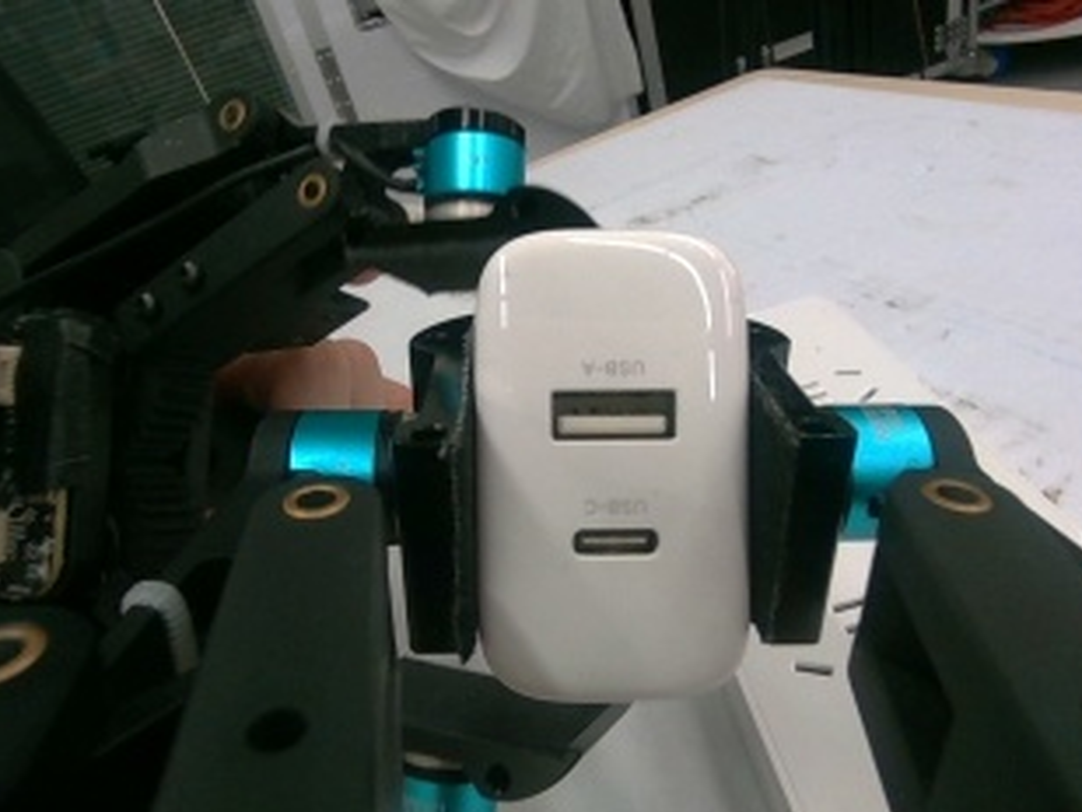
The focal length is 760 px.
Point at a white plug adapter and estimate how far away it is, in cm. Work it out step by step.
Position in the image: (611, 323)
Opposite edges: (611, 232), (611, 701)
Span in pixels = 701 - 232 = 469 px
Physical span ~ 5.8 cm
Distance from the camera = focal length * physical span / span in pixels = 760 * 5.8 / 469 = 9.4 cm
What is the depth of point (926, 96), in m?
0.509
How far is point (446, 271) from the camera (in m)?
0.118
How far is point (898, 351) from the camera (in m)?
0.293
